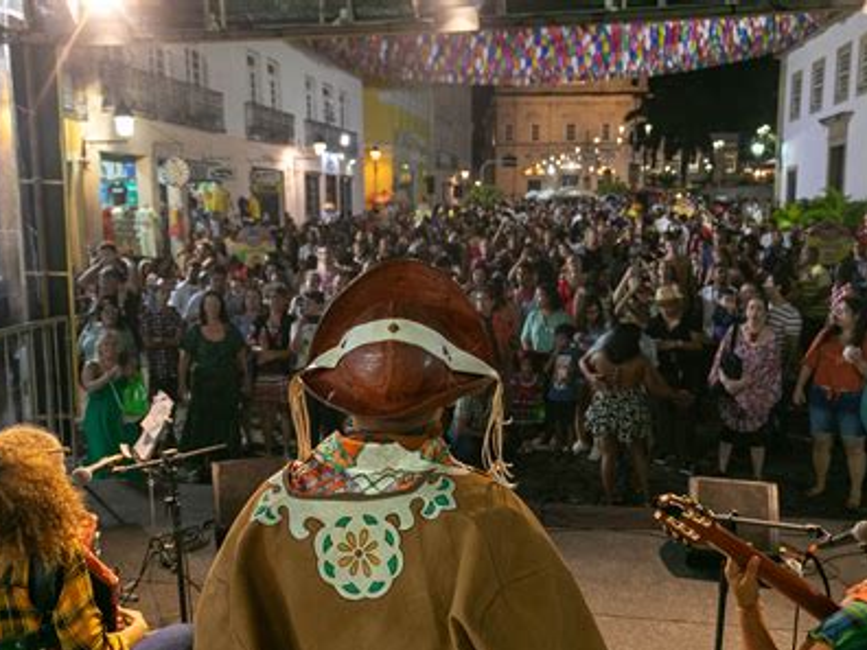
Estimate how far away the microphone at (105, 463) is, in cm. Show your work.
Opposite edges: (73, 480), (129, 447)
Actual span across the view ≈ 25.7 cm
Span in the image = √((129 - 73)² + (480 - 447)²) = 65 px
Focal length ≈ 890 px
Depth = focal length × actual span / span in the image = 890 × 25.7 / 65 = 351.9 cm
